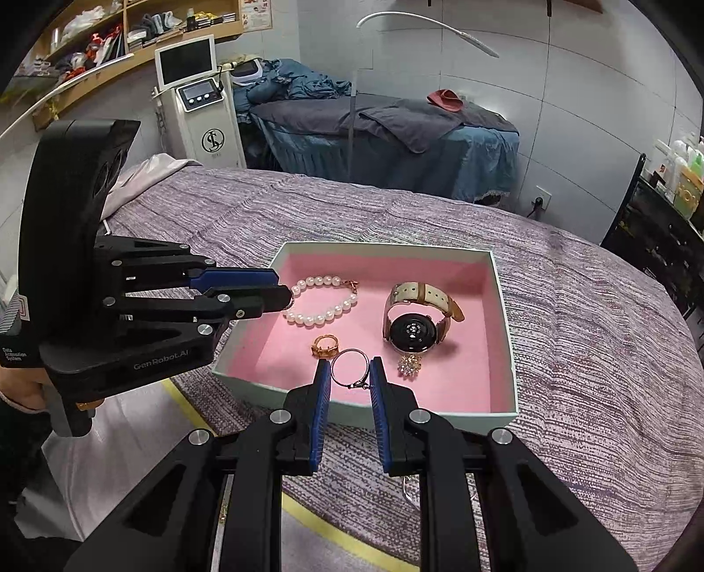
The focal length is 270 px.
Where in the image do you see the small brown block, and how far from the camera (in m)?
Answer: There isn't a small brown block in this view.
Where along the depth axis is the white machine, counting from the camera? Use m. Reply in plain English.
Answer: Roughly 0.986 m.
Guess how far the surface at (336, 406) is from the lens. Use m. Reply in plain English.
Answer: Somewhere near 0.147 m.
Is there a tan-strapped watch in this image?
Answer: yes
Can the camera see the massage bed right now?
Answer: yes
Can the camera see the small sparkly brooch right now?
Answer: yes
